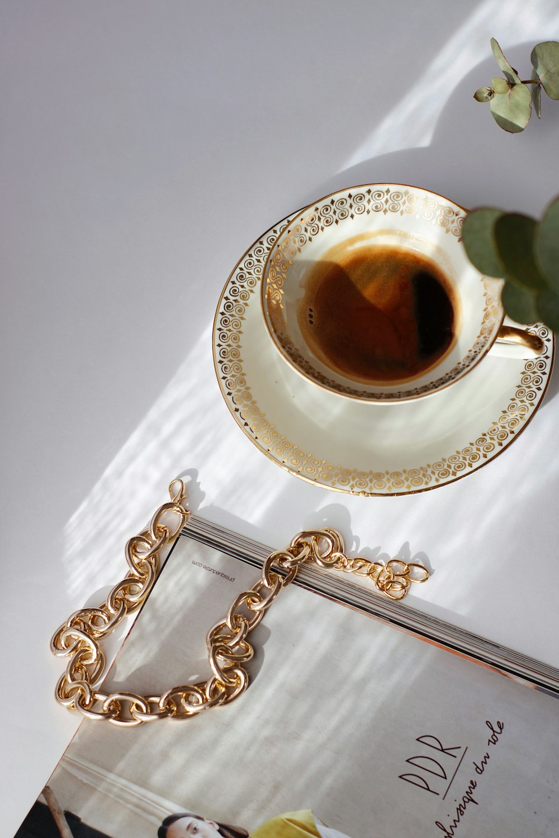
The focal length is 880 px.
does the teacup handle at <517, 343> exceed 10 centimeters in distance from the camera Yes.
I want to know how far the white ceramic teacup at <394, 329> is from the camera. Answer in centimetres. Close to 39.6 centimeters.
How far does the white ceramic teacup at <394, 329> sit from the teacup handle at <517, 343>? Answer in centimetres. 6.5 centimeters
